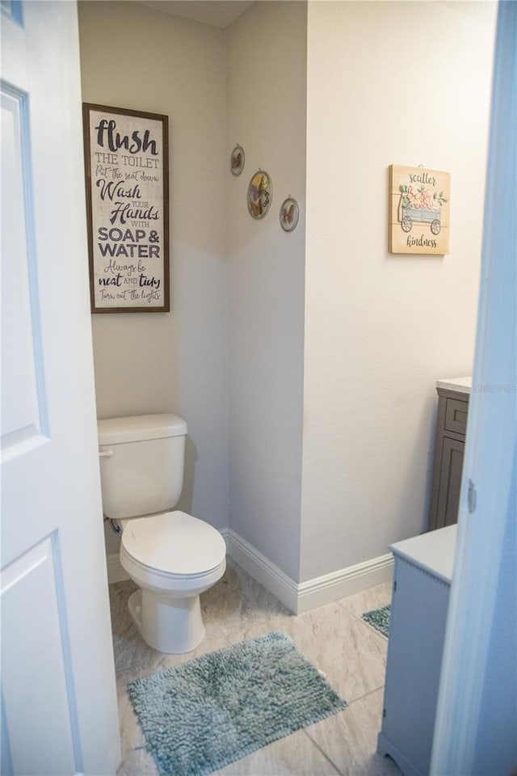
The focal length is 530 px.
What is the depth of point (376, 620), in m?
2.137
